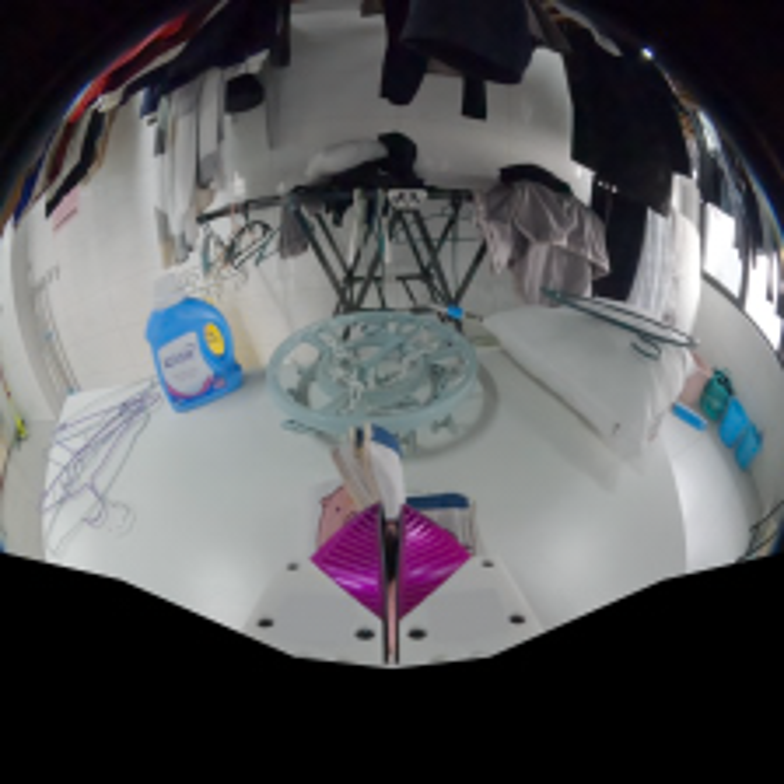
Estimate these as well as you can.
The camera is 30cm above the tabletop.
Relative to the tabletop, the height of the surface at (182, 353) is 10cm.
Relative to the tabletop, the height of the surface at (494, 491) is 0cm.
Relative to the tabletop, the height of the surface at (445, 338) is 7cm.
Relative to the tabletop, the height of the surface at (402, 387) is 4cm.
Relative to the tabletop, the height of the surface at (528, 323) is 11cm.
